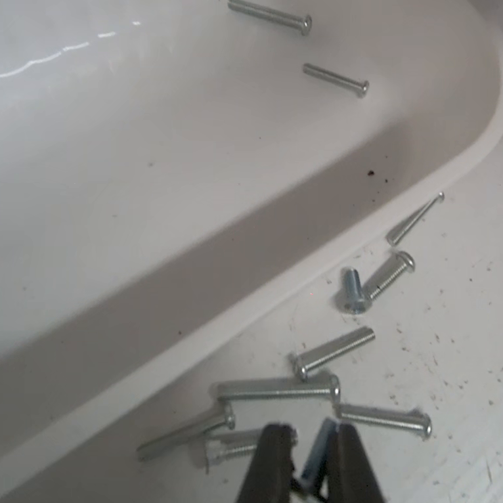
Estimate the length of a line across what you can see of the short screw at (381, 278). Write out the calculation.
Actual span ≈ 2.3 cm
Opposite edges: (366, 291), (410, 257)
Span in pixels = sqrt((410 - 366)^2 + (291 - 257)^2) = 56 px
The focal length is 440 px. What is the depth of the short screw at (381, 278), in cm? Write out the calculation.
Distance = focal length * actual span / span in pixels = 440 * 2.3 / 56 = 18.1 cm
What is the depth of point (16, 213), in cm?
17.3
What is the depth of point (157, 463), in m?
0.15
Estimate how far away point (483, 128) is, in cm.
14.0
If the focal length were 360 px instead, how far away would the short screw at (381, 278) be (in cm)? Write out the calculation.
Distance = focal length * actual span / span in pixels = 360 * 2.3 / 56 = 14.8 cm
